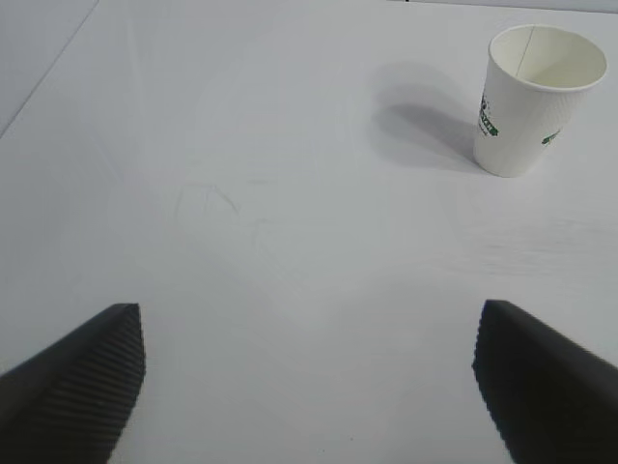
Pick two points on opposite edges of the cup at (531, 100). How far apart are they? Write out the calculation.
Physical size ≈ 7.7 cm
Endpoints: (488, 67), (563, 125)
Size in the image = sqrt((563 - 488)^2 + (125 - 67)^2) = 95 px
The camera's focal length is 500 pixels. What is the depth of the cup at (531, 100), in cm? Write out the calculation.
Depth = focal length * physical size / size in the image = 500 * 7.7 / 95 = 40.5 cm
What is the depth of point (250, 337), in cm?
38.7
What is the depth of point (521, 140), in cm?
43.8
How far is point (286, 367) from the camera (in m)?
0.373
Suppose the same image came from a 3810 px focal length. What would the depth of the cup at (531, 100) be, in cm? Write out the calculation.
Depth = focal length * physical size / size in the image = 3810 * 7.7 / 95 = 308.8 cm
